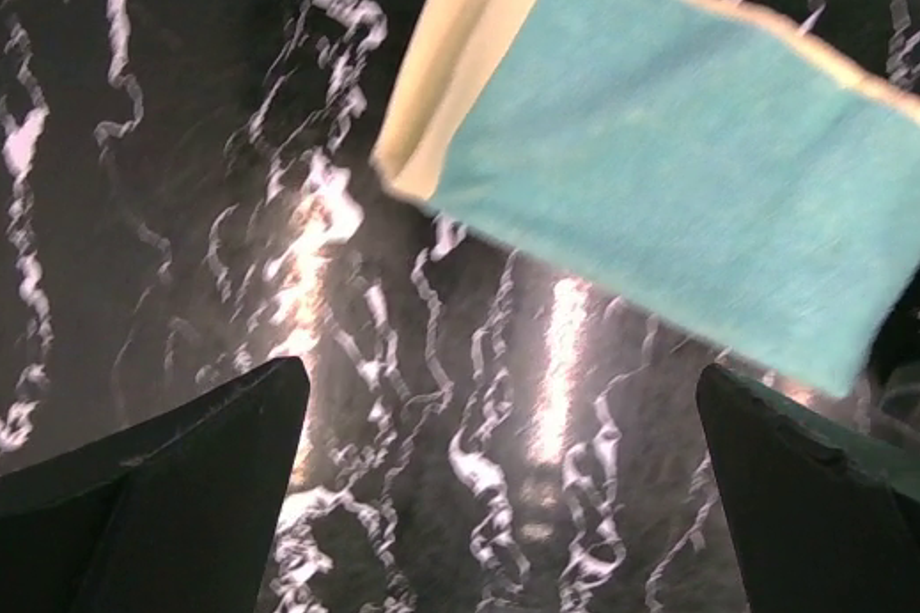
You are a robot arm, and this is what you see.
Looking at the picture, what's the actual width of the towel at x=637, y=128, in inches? 5.2 in
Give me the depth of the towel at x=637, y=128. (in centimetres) 28.6 cm
